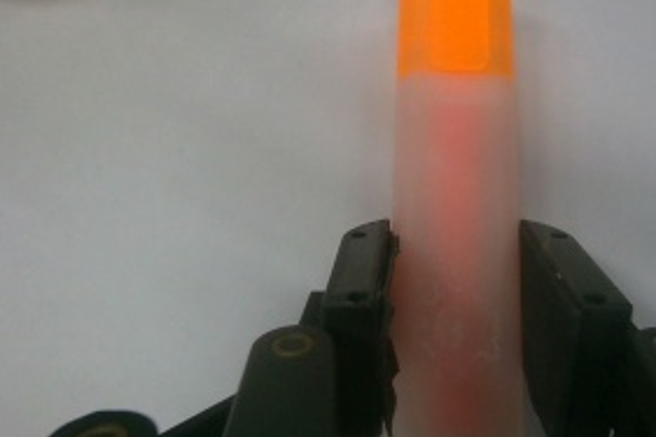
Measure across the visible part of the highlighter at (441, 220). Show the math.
Actual size ~ 2.1 cm
Edge pixels: (393, 220), (517, 220)
Size in pixels = 517 - 393 = 124 px
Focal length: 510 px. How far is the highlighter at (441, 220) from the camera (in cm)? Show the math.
Depth = focal length * actual size / size in pixels = 510 * 2.1 / 124 = 8.6 cm
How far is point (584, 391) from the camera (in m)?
0.073
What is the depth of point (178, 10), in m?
0.147
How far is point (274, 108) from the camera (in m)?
0.135
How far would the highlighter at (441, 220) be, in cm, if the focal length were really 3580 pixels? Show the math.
Depth = focal length * actual size / size in pixels = 3580 * 2.1 / 124 = 60.6 cm
